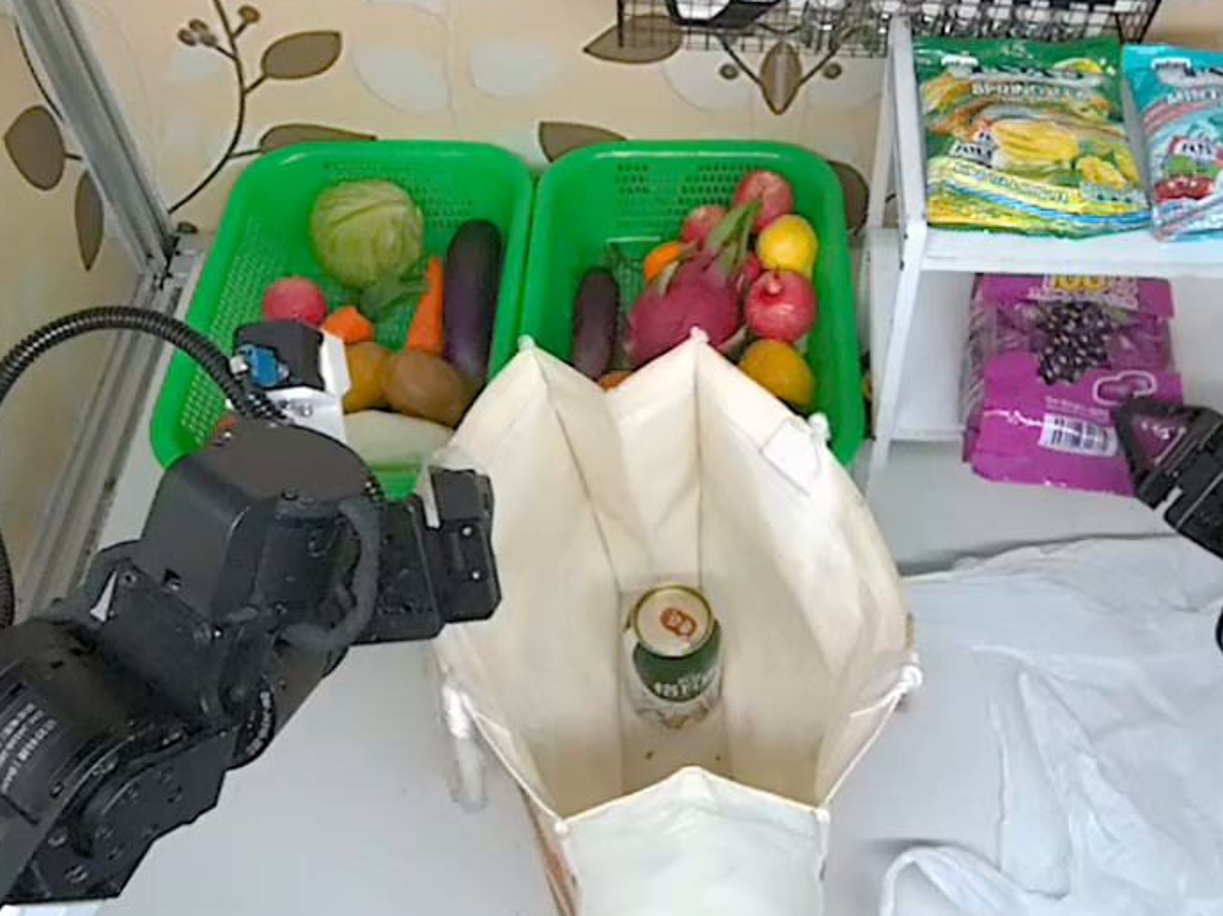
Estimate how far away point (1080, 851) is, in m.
0.83
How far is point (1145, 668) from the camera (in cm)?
94.2
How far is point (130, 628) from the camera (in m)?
0.45
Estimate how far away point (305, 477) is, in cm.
44.5
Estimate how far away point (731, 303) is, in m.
1.08
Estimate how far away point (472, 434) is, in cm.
76.4
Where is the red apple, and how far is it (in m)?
(780, 303), 1.078 m
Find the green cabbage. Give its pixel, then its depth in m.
(369, 229), 1.129 m
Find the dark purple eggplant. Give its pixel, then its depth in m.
(477, 256), 1.164 m
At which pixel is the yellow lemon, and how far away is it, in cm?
(786, 241), 112.5 cm
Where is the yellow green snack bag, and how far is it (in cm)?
(1020, 131), 78.1 cm
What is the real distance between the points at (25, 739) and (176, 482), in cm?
8.9
